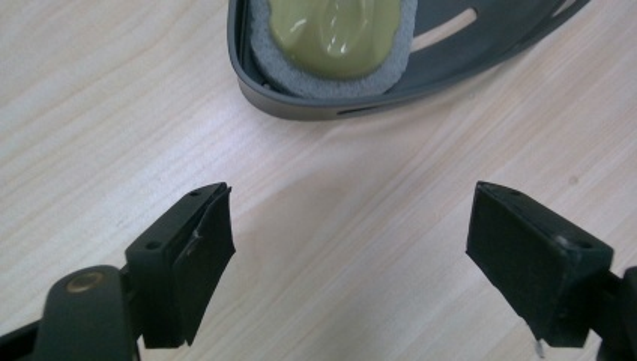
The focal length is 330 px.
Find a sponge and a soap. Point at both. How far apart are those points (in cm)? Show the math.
Sponge: at (301, 75), depth ≈ 14.9 cm
Soap: at (338, 33), depth ≈ 13.6 cm
Offset in the image plane ≈ 2.1 cm
Depth offset = 14.9 - 13.6 = 1.3 cm
Total distance = sqrt(offset in the image plane^2 + depth offset^2) = sqrt(2.1^2 + 1.3^2) = 2.5 cm
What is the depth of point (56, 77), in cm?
16.0
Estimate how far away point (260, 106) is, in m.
0.162
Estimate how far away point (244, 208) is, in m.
0.173
